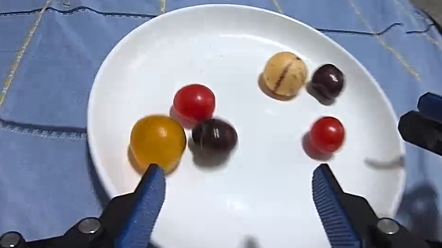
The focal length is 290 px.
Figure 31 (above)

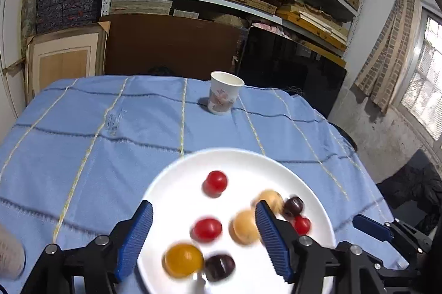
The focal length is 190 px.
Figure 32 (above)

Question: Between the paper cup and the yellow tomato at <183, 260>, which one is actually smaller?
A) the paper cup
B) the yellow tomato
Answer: B

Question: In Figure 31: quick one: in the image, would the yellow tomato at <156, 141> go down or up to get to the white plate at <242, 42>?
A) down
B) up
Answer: B

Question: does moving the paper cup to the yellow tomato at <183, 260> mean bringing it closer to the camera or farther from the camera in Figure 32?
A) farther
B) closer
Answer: B

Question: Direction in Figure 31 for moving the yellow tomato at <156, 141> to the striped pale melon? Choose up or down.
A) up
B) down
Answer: A

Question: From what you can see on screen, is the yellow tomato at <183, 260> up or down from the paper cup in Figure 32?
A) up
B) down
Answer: B

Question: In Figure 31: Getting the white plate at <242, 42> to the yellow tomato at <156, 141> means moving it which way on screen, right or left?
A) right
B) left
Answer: B

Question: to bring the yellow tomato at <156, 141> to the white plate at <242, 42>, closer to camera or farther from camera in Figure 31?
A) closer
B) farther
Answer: B

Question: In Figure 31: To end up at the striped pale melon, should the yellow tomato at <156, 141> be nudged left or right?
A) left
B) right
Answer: B

